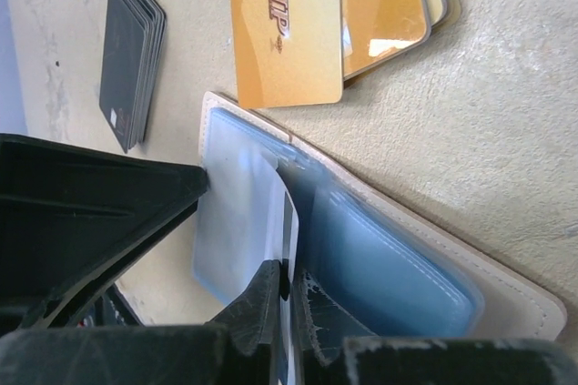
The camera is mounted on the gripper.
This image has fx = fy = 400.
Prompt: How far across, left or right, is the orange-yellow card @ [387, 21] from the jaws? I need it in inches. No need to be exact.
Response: Right: 1 inch.

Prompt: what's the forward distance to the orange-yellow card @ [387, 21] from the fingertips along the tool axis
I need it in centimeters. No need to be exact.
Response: About 2 centimeters.

